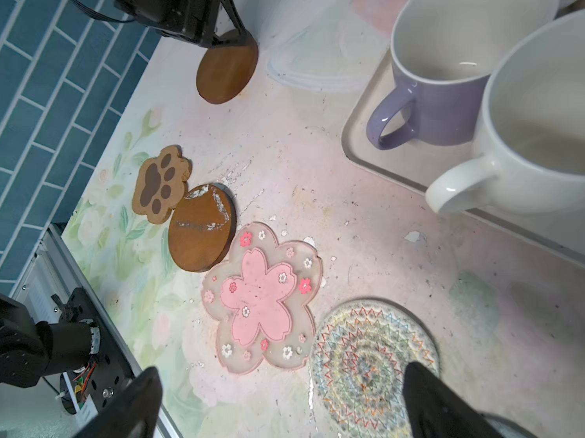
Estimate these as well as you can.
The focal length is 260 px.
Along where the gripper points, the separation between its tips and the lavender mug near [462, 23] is 18.1 centimetres.
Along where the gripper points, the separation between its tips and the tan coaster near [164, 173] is 34.4 centimetres.
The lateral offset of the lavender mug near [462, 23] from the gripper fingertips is 14.1 centimetres right.
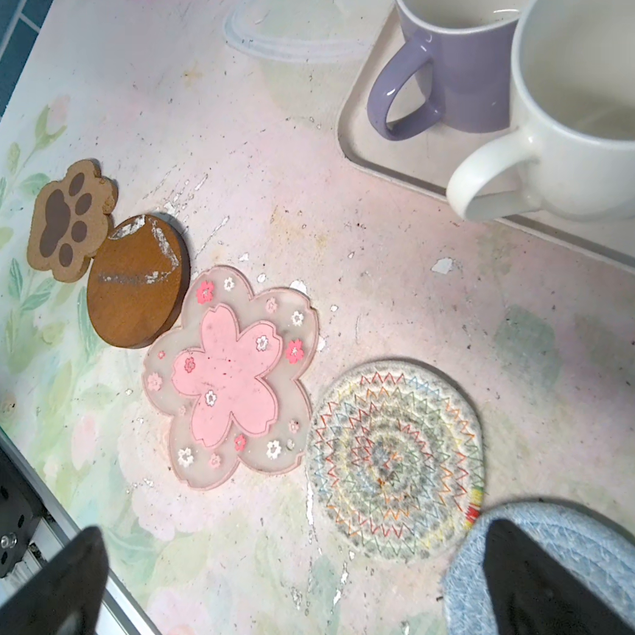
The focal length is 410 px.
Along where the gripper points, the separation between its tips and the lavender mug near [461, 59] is 16.0 centimetres.
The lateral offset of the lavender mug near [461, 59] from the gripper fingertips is 8.3 centimetres right.
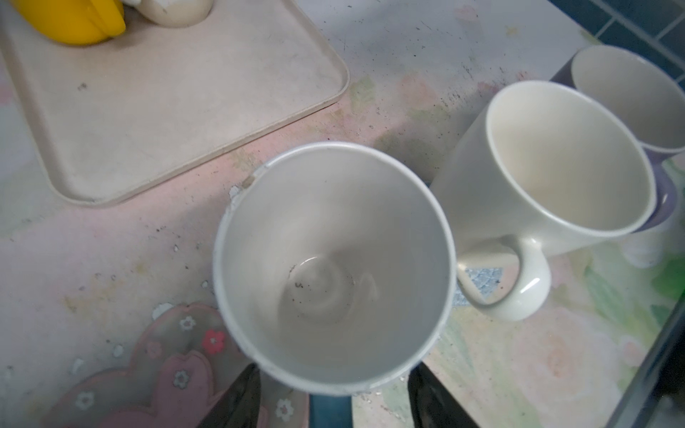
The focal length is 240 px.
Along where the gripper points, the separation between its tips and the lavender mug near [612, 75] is 14.7 centimetres.
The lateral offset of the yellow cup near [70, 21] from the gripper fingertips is 22.7 centimetres left.
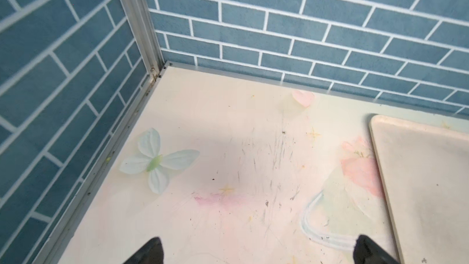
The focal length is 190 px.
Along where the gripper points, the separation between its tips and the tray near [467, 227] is 15.5 centimetres.
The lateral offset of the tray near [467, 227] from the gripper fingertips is 35.1 centimetres right.
